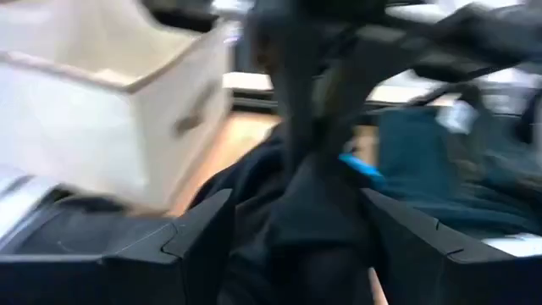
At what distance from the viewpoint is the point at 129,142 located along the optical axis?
303 mm

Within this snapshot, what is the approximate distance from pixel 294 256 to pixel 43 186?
46.4 cm

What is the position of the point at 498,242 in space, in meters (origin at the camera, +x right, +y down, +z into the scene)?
(0.249, 0.097, 0.299)

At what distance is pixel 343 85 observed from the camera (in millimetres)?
120

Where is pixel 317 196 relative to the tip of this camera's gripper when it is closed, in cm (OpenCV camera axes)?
(0.8, -0.2, 0.4)

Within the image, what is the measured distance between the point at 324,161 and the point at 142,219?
27.7cm

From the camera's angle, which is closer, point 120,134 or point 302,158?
point 302,158

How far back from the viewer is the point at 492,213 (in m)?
0.320

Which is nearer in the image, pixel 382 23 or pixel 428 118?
pixel 382 23

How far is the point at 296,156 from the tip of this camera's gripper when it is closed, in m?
0.027

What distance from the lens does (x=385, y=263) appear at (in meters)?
0.084

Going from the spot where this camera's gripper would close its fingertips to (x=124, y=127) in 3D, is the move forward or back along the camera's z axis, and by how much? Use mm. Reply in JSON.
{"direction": "forward", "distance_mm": 180}

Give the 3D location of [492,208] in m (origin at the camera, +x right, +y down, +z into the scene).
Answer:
(0.262, 0.064, 0.323)

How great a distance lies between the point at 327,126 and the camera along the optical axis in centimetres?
12.6

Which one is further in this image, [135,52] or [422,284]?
[135,52]

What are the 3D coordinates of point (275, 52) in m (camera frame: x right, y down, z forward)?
(0.001, -0.043, 0.115)

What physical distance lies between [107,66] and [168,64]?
0.372 metres

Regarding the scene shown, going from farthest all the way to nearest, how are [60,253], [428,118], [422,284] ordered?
[428,118] → [60,253] → [422,284]

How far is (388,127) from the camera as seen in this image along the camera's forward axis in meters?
0.470

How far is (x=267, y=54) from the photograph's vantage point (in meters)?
0.120

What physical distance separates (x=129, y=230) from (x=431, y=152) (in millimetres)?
432

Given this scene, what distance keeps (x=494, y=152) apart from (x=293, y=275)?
0.377 metres

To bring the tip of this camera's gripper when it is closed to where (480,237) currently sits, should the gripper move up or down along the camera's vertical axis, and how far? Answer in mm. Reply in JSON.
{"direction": "down", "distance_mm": 77}

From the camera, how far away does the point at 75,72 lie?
26.2 cm

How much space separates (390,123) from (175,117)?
1.153 ft

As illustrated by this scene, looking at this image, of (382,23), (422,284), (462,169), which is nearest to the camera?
(422,284)

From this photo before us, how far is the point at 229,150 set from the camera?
503 mm
